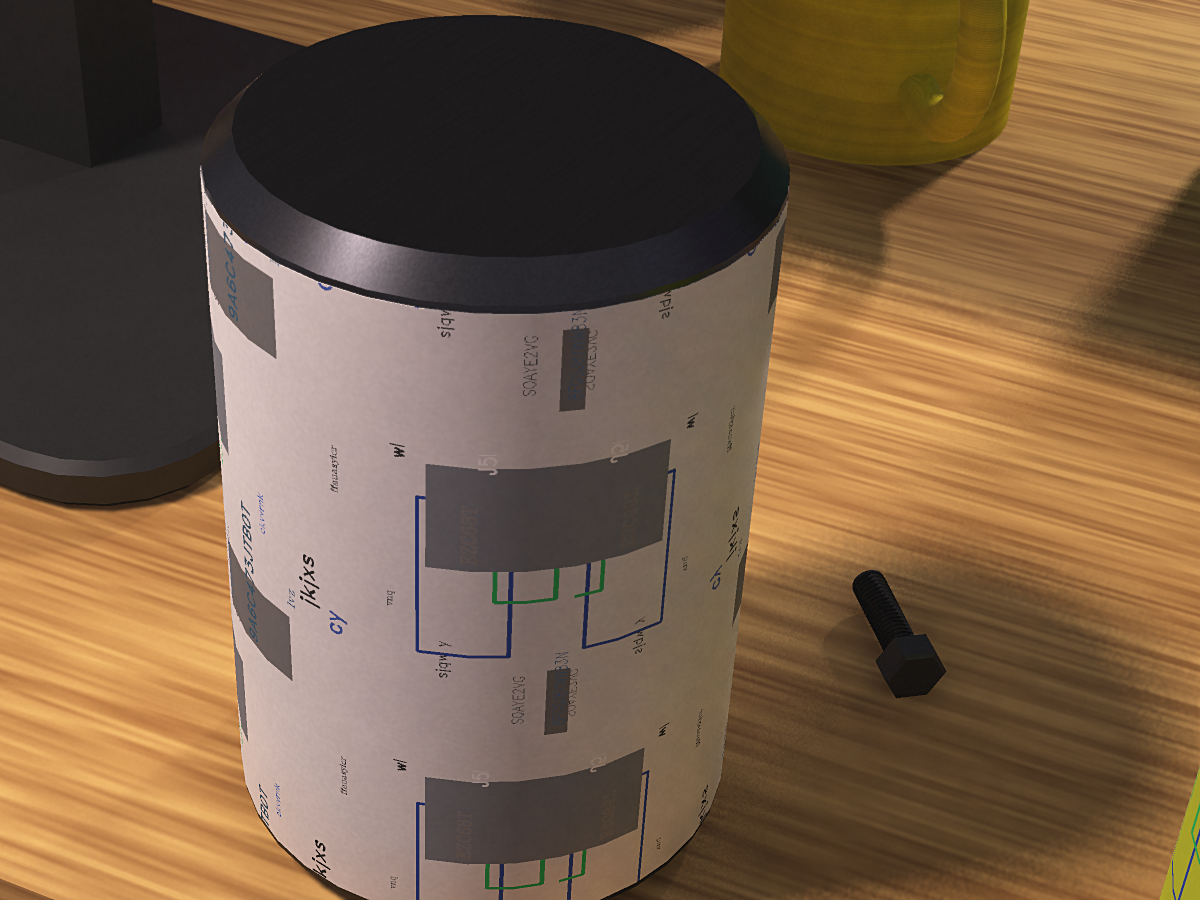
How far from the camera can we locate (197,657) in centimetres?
33.9

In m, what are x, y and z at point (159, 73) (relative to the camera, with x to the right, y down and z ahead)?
(-0.105, -0.089, 0.490)

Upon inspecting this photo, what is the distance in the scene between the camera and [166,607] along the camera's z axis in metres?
0.348

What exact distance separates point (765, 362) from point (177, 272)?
186mm

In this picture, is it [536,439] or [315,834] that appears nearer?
[536,439]

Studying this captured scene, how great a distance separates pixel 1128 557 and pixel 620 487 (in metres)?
0.154

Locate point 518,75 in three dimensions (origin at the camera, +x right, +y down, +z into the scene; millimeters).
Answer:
(-11, -49, 270)

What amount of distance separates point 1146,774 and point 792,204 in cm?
18.7

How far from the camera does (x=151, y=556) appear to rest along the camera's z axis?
1.179 feet

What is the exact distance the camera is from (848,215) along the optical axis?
0.471 meters

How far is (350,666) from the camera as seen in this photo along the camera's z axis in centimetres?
26.7

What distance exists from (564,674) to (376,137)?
0.072 metres

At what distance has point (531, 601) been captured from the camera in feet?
0.842

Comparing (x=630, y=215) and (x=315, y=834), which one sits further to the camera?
(x=315, y=834)

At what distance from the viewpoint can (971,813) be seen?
31.9 cm

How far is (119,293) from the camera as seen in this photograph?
41.0 centimetres
